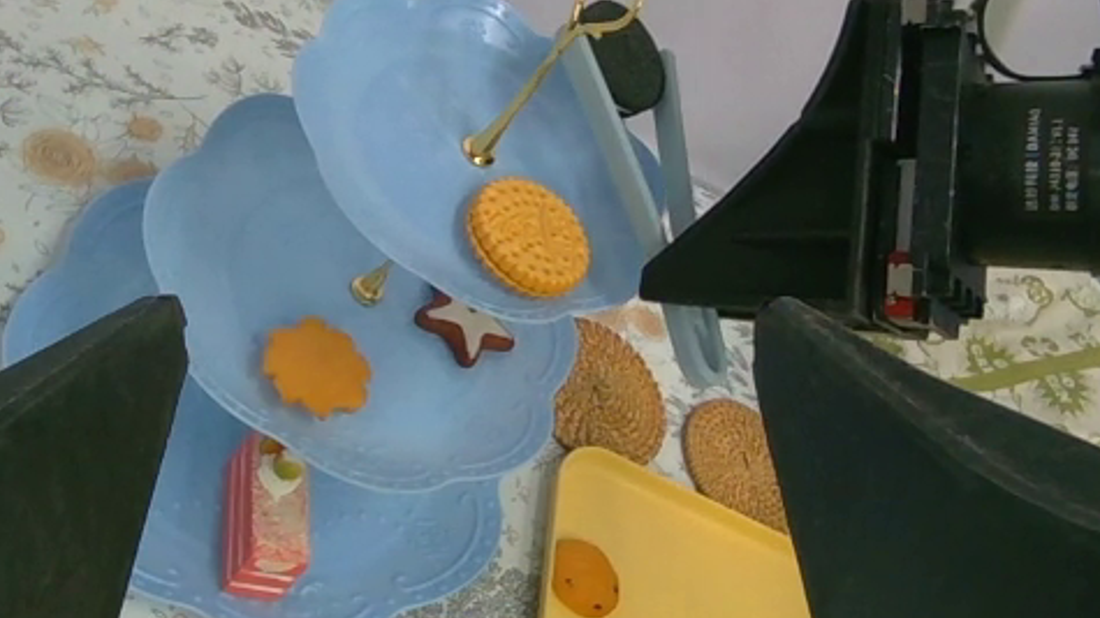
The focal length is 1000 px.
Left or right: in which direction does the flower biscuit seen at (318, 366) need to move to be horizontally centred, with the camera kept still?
Right.
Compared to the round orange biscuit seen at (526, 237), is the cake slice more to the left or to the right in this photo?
Left.
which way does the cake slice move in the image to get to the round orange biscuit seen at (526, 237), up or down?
Up.
